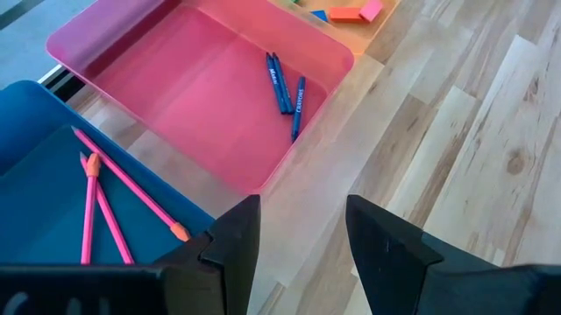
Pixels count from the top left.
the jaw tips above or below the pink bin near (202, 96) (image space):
below
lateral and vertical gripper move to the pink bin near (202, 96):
left: 10.5 cm / up: 1.2 cm
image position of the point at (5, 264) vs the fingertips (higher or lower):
lower
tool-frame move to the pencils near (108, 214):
left: 18.2 cm / down: 9.0 cm / forward: 14.5 cm
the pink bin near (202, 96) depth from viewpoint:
33.3 cm
